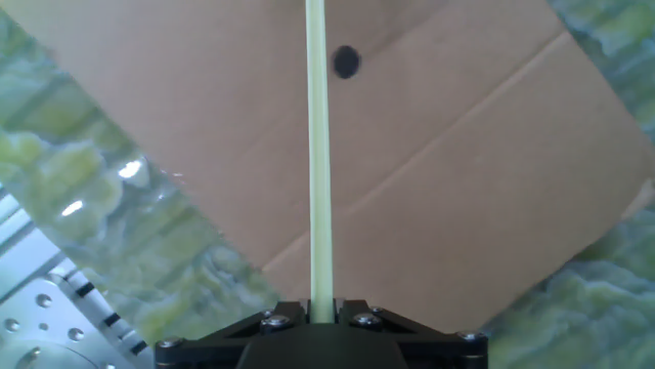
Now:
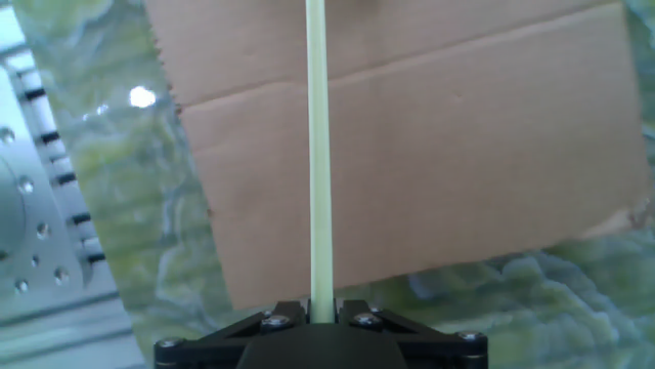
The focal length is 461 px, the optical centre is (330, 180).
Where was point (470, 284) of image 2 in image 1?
[521, 309]
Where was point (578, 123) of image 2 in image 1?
[568, 145]
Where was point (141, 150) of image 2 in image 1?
[191, 297]
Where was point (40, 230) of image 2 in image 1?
out of view
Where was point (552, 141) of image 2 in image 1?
[550, 168]
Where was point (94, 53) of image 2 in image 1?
[121, 233]
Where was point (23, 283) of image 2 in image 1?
out of view
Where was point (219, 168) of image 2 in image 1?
[265, 289]
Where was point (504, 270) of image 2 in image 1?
[546, 287]
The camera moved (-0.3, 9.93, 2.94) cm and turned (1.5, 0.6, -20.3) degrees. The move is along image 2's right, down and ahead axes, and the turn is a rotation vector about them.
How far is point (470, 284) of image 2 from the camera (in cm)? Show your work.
In image 1: (521, 309)
Lens distortion: small
With the camera's turn undone = (521, 309) rotated by (-1.5, -0.6, 20.3) degrees = (458, 379)
Shift in y = 379 - 284 = 95 px
Pixels from centre = 379 - 180 = 199 px
Depth = (focal length * move down - pixels from centre * move ahead) / shift = (461 * 9.93 - 199 * 2.94) / 95 = (4577.73 - 585.06) / 95 = 3992.67 / 95 = 42.0 cm
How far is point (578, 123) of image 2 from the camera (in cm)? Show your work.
In image 1: (568, 145)
Lens distortion: small
With the camera's turn undone = (568, 145) rotated by (-1.5, -0.6, 20.3) degrees = (557, 240)
Shift in y = 240 - 123 = 117 px
Pixels from centre = 240 - 180 = 60 px
Depth = (focal length * move down - pixels from centre * move ahead) / shift = (461 * 9.93 - 60 * 2.94) / 117 = (4577.73 - 176.4) / 117 = 4401.33 / 117 = 37.6 cm
